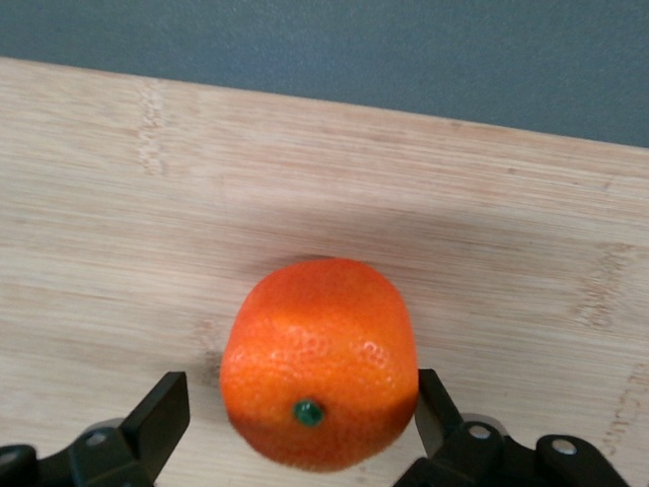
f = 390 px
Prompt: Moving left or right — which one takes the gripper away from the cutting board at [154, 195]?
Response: Right

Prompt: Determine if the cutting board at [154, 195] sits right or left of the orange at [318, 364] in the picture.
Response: Left

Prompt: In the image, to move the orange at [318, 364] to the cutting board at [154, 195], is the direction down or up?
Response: Up

